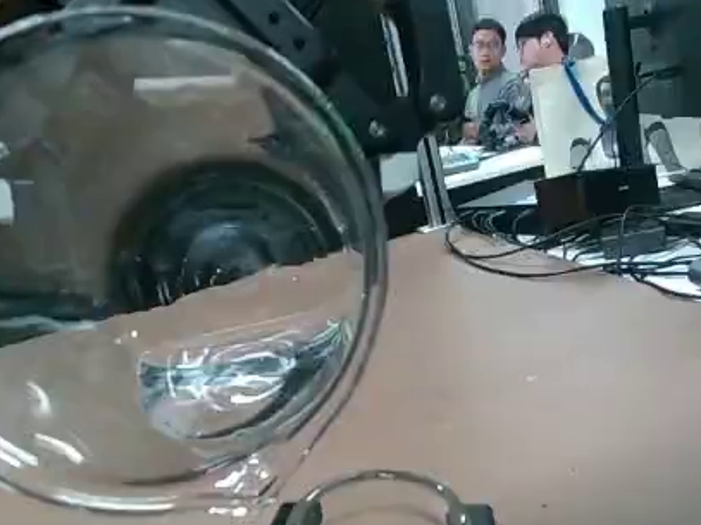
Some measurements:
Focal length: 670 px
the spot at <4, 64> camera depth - 20.6 cm
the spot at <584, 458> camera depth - 43.2 cm
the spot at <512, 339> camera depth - 67.4 cm
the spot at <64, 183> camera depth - 21.8 cm
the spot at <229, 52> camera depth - 20.7 cm
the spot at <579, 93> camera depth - 142.4 cm
